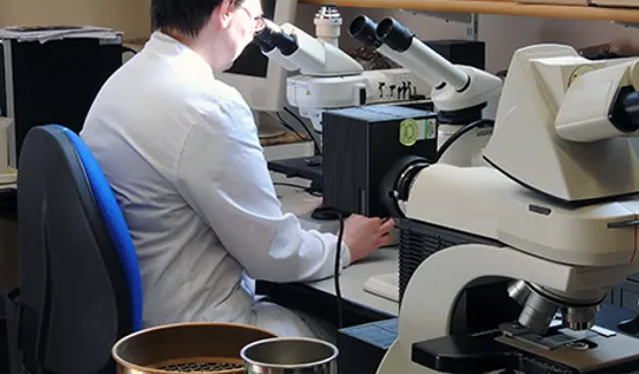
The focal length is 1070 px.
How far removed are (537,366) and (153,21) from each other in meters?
1.24

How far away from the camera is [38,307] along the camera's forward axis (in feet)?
6.16

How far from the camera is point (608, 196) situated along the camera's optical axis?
3.40 ft

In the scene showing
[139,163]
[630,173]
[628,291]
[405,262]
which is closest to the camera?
[630,173]

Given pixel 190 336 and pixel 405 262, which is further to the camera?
pixel 405 262

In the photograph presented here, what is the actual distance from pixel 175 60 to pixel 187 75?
0.05m

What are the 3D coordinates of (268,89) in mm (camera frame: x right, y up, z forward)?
(-123, 235, 2576)

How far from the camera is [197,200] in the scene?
1869 millimetres

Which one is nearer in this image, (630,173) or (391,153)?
(630,173)

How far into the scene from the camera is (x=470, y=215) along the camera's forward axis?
1.13 metres

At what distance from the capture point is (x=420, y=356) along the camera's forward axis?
110cm

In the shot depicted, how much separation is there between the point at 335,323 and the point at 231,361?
3.01 ft

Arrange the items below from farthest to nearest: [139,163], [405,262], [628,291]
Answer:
[139,163], [628,291], [405,262]

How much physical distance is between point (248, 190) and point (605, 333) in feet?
2.81

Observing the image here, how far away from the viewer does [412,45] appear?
171cm

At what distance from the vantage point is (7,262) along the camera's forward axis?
10.6 feet

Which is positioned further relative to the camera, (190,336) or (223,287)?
(223,287)

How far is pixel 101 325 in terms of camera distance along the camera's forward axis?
177cm

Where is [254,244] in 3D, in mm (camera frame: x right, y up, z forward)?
(-114, -101, 1890)

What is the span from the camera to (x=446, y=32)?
271 cm

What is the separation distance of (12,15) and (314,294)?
71.2 inches

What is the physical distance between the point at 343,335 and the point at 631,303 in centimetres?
50

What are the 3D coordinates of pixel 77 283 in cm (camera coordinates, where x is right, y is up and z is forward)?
(-40, -16, 179)
